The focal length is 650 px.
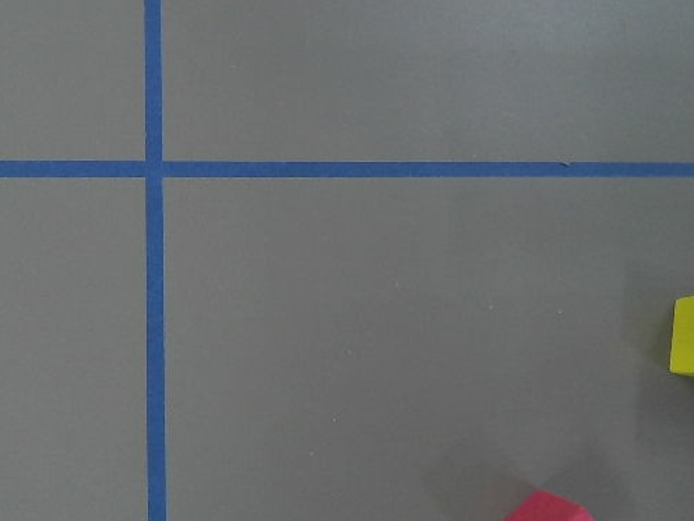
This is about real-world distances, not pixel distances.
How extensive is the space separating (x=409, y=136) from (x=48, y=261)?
0.758 ft

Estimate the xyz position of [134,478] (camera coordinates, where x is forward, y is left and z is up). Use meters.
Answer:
(0.355, 0.118, -0.122)

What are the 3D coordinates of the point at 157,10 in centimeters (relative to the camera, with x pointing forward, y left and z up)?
(39.1, 11.7, 15.4)

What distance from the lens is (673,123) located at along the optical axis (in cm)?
45.5

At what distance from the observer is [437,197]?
0.413 meters

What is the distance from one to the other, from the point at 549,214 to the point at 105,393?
29.5cm

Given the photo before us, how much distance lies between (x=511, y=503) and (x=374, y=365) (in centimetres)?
11.8

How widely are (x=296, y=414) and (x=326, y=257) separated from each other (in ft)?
0.310

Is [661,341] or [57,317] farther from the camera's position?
[661,341]

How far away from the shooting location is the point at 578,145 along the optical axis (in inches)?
17.25

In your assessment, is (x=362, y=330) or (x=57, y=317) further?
(x=362, y=330)

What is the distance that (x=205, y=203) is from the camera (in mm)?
383

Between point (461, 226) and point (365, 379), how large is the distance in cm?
11.3

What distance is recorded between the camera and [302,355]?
383 millimetres

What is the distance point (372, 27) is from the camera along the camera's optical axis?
1.373ft

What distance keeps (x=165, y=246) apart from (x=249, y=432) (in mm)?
118

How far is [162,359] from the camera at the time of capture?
366 mm

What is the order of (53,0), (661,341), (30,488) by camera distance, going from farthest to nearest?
(661,341) → (53,0) → (30,488)

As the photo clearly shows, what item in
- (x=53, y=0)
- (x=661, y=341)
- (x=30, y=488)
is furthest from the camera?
(x=661, y=341)

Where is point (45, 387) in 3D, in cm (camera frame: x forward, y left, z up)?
(35.1, 16.7, -7.1)

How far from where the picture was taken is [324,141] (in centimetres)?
40.3

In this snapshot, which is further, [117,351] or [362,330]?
[362,330]

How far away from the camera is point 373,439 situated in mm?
386
